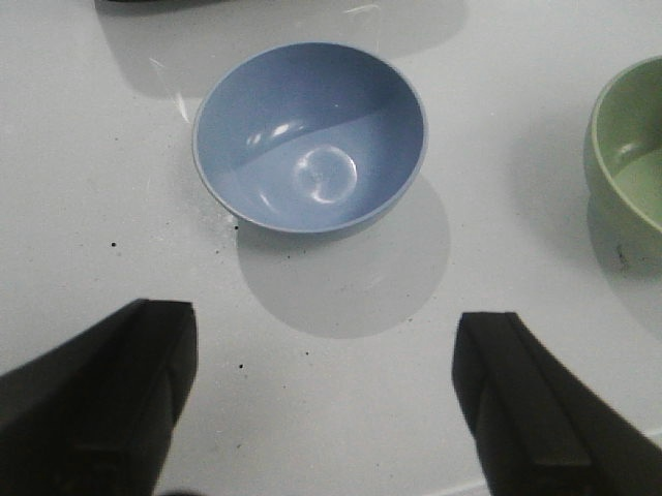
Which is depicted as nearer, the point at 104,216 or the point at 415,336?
the point at 415,336

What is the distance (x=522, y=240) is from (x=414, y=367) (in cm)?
10.6

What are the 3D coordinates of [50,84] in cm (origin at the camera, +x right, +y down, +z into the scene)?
(-21.7, -10.9, 39.4)

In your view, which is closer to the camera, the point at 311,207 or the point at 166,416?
the point at 166,416

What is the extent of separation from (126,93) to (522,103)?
292 mm

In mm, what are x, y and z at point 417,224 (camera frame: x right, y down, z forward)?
(55, 0, 325)

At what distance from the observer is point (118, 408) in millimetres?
78

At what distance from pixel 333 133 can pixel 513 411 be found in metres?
0.290

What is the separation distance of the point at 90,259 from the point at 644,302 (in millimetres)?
336

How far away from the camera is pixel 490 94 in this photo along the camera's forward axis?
0.369 meters

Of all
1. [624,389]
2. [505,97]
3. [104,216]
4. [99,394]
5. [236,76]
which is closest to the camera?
[99,394]

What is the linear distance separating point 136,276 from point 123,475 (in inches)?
10.32

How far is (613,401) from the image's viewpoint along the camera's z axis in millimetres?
273

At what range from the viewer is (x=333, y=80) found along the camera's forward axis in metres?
0.337

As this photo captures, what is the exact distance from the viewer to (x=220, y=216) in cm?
33.5

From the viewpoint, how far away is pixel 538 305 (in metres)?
0.297

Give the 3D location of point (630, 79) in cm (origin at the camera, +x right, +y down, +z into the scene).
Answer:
(17.1, -8.4, 29.4)

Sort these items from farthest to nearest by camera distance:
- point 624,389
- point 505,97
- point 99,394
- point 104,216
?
point 505,97, point 104,216, point 624,389, point 99,394

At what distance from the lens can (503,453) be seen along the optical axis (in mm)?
81

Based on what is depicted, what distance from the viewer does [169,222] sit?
13.16 inches

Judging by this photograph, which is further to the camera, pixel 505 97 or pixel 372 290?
pixel 505 97

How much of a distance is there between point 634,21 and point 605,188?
205mm

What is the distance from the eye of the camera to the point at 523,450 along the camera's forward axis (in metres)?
0.073
